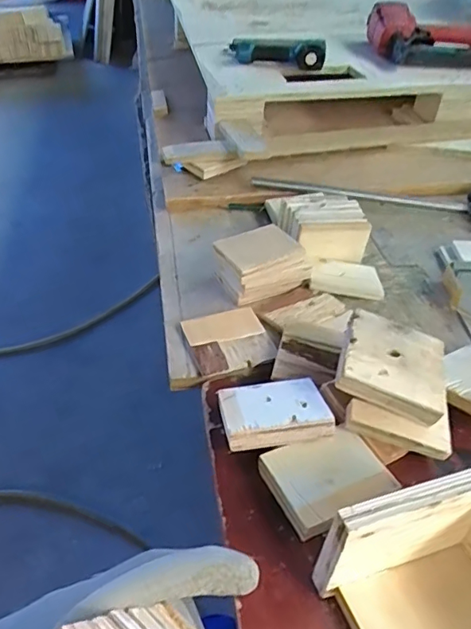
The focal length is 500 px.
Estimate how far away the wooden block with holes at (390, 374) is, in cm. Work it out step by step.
Edges: (339, 358), (446, 400)
Actual span across the view ≈ 10.6 cm
Apparent span = √((446 − 339)² + (400 − 358)²) = 115 px
Depth = focal length × actual span / apparent span = 500 × 10.6 / 115 = 46.1 cm
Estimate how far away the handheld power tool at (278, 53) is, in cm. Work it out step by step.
Edges: (229, 50), (326, 51)
Actual span across the view ≈ 19.6 cm
Apparent span = √((326 − 229)² + (51 − 50)²) = 97 px
Depth = focal length × actual span / apparent span = 500 × 19.6 / 97 = 101.0 cm
